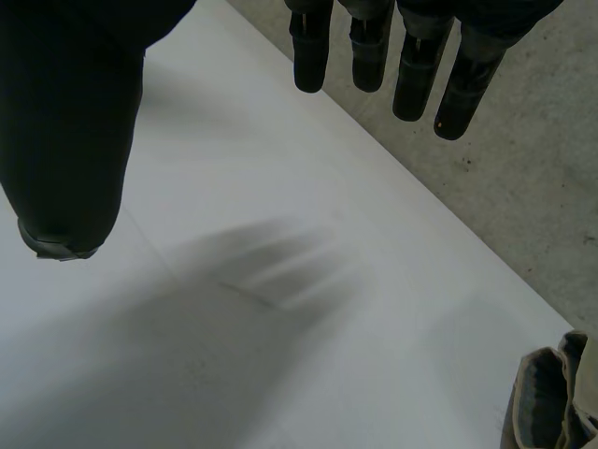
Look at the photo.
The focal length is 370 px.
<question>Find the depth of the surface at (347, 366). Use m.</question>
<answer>Maybe 0.222 m.</answer>
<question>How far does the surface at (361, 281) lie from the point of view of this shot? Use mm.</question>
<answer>The depth is 297 mm.</answer>
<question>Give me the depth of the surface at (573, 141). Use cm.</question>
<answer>I'd estimate 52.1 cm.</answer>
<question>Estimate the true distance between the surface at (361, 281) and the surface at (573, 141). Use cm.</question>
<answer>approx 44.2 cm</answer>
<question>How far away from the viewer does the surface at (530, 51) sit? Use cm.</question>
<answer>Approximately 53.2 cm.</answer>
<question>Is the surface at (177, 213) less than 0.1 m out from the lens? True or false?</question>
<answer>False</answer>
